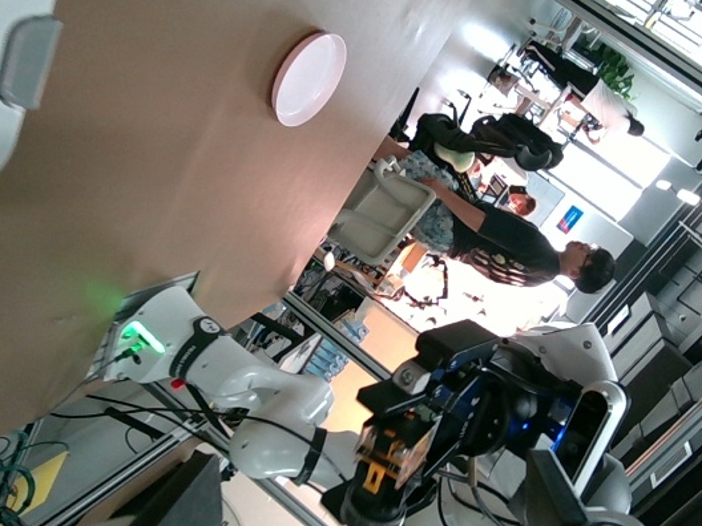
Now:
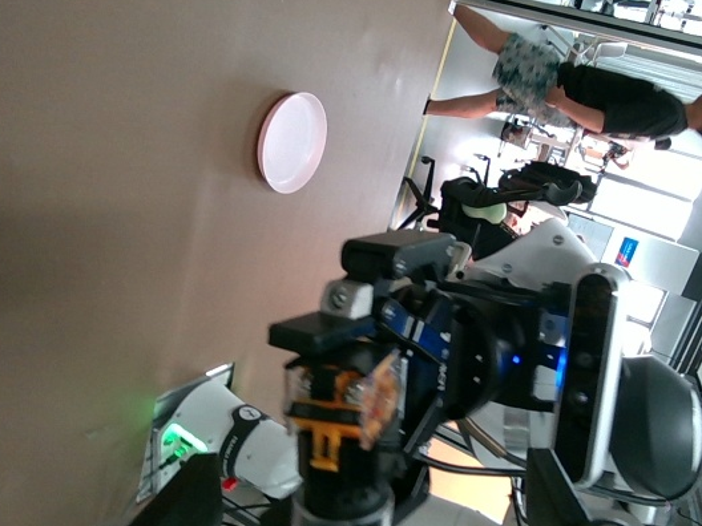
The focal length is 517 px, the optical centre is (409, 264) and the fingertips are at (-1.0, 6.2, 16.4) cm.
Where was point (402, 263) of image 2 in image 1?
[455, 362]
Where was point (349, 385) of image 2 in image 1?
[398, 449]
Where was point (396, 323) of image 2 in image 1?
[440, 398]
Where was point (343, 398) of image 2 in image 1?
[392, 454]
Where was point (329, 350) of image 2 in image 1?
[391, 416]
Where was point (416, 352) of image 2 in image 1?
[449, 415]
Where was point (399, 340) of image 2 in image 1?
[439, 410]
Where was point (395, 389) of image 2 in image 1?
[426, 447]
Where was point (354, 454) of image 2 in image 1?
[389, 488]
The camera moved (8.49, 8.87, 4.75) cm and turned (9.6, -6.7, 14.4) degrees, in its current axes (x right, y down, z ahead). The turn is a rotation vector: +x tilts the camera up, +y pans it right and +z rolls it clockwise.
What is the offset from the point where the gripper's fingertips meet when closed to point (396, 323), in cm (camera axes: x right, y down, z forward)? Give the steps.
In image 1: (440, 398)
Lens distortion: small
Without the rotation = (440, 398) rotated by (-9.6, 6.7, -14.4) degrees = (551, 477)
Shift in x = 551 - 396 = 155 px
Pixels from centre = 551 - 409 = 142 px
Depth = (focal length × move right - pixels from centre × move ahead) / shift = (517 × 8.49 - 142 × 4.75) / 155 = (4389.33 - 674.5) / 155 = 3714.83 / 155 = 24.0 cm
Right of the camera = (x - centre x) × depth / focal length = (396 - 409) × 24.0 / 517 = -0.6 cm
Down from the camera = (y - centre y) × depth / focal length = (323 - 264) × 24.0 / 517 = 2.7 cm
Offset = (right, down, depth) - fingertips = (-0.6, 2.7, 24.0) - (-1.0, 6.2, 16.4) = (0.4, -3.5, 7.6) cm
Is that point where the fingertips would close? no
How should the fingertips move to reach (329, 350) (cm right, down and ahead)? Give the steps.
In image 1: (391, 416)
Lens distortion: small
Without the rotation = (391, 416) rotated by (-9.6, 6.7, -14.4) degrees = (505, 508)
Shift in x = 505 - 329 = 176 px
Pixels from centre = 505 - 409 = 96 px
Depth = (focal length × move right - pixels from centre × move ahead) / shift = (517 × 8.49 - 96 × 4.75) / 176 = (4389.33 - 456) / 176 = 3933.33 / 176 = 22.3 cm
Right of the camera = (x - centre x) × depth / focal length = (329 - 409) × 22.3 / 517 = -3.5 cm
Down from the camera = (y - centre y) × depth / focal length = (350 - 264) × 22.3 / 517 = 3.7 cm
Offset = (right, down, depth) - fingertips = (-3.5, 3.7, 22.3) - (-1.0, 6.2, 16.4) = (-2.5, -2.5, 5.9) cm
Is that point where the fingertips would close? no
